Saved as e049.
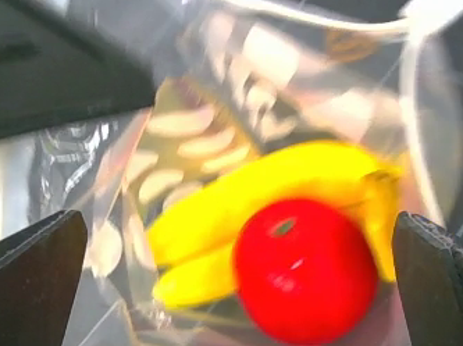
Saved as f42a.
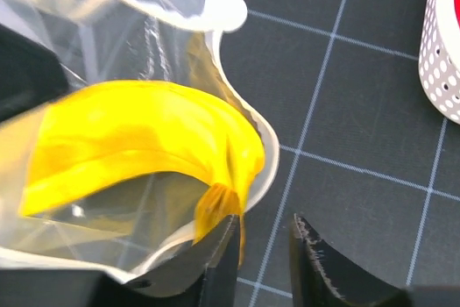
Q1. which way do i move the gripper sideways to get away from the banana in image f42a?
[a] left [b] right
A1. [b]

